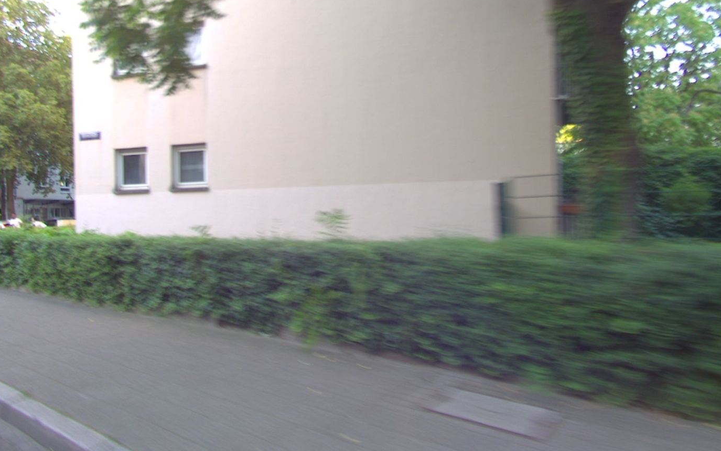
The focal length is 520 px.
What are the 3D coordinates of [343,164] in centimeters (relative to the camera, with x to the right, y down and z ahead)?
(-37, -124, 1095)

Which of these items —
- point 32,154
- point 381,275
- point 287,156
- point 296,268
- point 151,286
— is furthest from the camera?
point 32,154

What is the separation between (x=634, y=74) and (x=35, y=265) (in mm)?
10195

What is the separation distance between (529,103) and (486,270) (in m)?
6.72

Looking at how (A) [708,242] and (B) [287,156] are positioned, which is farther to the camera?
(B) [287,156]

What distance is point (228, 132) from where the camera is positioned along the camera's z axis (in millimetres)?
11502

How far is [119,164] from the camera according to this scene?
12.2 m

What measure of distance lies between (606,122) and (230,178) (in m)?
7.61

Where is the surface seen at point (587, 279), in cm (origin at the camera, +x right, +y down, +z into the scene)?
(162, 37, 400)

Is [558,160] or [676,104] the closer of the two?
[558,160]

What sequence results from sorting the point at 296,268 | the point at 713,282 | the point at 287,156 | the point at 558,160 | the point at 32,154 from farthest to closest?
the point at 32,154, the point at 287,156, the point at 558,160, the point at 296,268, the point at 713,282

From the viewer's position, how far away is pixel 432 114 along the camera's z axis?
10.5 metres

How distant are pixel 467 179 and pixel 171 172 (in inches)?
261

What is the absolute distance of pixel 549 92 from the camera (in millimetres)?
10121

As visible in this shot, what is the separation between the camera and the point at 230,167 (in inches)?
453

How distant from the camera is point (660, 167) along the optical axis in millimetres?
17323

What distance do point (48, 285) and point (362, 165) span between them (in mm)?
6534

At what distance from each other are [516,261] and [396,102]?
7.00 m

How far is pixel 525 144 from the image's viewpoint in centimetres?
1024

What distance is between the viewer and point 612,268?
4054mm

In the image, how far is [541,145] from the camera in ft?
33.4

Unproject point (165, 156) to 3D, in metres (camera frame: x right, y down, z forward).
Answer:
(-4.57, -1.57, 11.82)

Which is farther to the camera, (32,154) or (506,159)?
(32,154)
